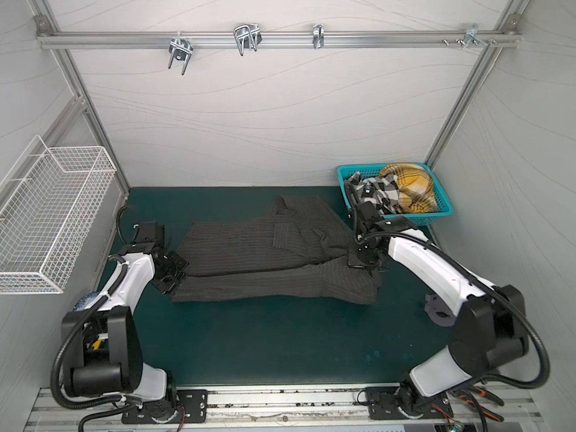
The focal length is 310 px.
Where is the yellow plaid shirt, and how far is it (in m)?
(416, 194), 1.101 m
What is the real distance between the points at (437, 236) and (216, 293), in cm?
85.0
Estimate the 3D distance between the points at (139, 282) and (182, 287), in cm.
35.1
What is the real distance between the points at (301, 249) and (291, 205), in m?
0.188
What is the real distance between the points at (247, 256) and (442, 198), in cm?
71.2
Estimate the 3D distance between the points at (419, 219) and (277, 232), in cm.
49.2
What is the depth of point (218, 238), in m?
1.075
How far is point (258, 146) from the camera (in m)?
1.134
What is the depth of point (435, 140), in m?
1.125
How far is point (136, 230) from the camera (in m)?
0.734
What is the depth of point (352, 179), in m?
1.146
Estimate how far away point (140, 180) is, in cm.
124.4
